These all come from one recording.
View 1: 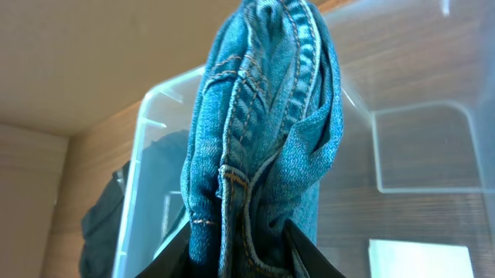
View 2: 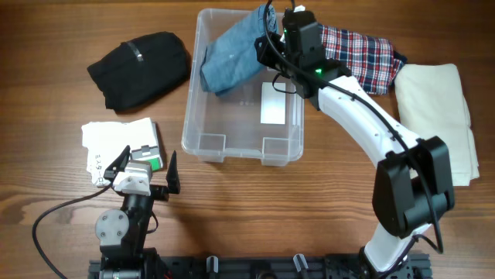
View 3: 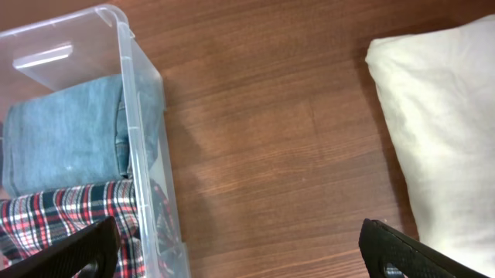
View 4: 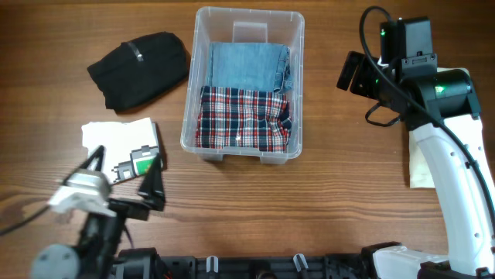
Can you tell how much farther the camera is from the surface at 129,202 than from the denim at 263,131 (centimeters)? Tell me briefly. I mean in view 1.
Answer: 13.9 centimeters.
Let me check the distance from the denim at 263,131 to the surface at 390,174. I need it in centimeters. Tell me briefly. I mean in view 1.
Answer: My estimate is 19.0 centimeters.
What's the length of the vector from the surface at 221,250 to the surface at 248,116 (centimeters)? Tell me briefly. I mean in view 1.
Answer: roughly 4.2 centimeters
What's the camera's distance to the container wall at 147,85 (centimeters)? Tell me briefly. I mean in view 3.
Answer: About 32.5 centimeters.
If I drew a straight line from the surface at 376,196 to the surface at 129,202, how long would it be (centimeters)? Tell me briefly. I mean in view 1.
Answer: approx 22.5 centimeters
